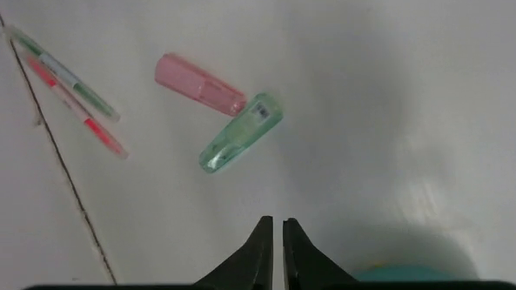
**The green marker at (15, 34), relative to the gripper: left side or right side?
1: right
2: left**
2

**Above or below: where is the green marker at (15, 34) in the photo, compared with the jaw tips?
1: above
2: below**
1

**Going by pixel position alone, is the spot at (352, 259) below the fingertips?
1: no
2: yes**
2

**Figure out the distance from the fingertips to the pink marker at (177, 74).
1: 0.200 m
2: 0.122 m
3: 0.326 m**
1

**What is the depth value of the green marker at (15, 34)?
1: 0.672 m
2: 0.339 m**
2

